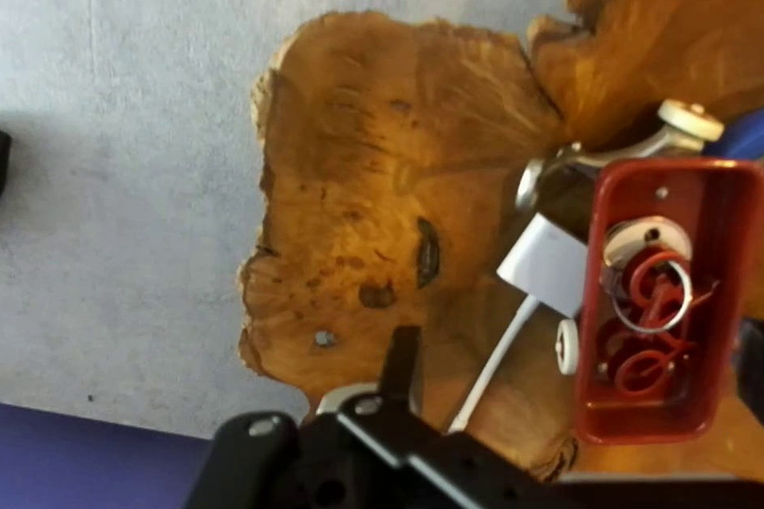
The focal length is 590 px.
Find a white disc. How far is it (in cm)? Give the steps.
Location: (684, 117)
Edges: (661, 104), (722, 133)
Apparent span = √((722 - 661)² + (133 - 104)²) = 68 px
Real span ≈ 2.1 cm
Depth = focal length · real span / apparent span = 590 · 2.1 / 68 = 18.2 cm
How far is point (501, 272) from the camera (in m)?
0.216
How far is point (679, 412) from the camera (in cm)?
21.3
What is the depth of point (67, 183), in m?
0.232
